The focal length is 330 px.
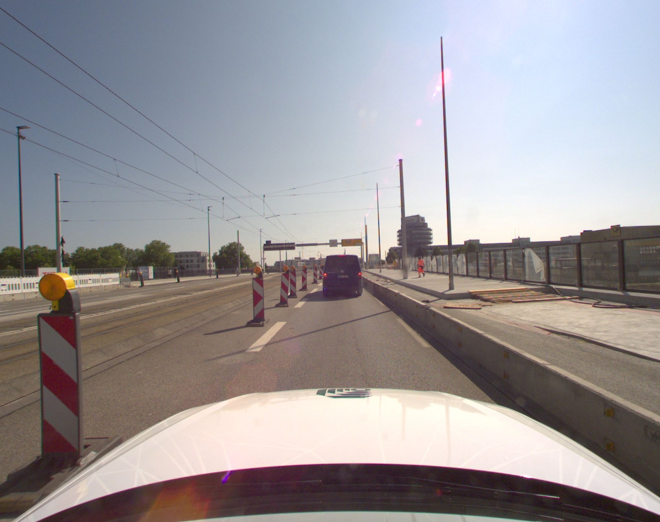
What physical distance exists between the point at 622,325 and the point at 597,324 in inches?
18.9

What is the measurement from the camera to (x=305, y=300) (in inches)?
567

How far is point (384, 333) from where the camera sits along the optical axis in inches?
282

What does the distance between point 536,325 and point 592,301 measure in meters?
5.02

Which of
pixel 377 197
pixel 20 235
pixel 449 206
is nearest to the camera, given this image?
pixel 449 206

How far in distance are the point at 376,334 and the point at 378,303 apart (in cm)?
539

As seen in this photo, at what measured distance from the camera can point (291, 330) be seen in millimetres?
7821

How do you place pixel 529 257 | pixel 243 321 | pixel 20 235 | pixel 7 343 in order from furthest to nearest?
pixel 20 235 → pixel 529 257 → pixel 243 321 → pixel 7 343

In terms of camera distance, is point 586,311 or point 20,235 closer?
point 586,311

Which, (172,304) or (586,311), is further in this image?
(172,304)

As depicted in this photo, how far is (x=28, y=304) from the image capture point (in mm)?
18788

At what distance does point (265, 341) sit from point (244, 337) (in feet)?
2.17

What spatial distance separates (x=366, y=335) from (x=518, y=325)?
410 centimetres

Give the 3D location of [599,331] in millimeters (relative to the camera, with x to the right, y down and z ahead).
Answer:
(5945, 1536, 7137)

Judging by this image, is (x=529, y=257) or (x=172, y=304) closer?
(x=172, y=304)

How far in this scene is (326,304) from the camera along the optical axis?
12751 millimetres

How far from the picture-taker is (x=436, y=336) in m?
6.64

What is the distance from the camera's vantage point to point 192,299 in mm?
14424

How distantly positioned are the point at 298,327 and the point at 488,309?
677 cm

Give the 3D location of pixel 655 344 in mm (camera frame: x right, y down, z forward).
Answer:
(6076, 1537, 6003)

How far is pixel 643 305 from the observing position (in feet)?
31.3

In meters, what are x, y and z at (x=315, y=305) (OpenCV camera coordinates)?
(-0.54, 1.63, 12.39)

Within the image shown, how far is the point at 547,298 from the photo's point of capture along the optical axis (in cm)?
1214
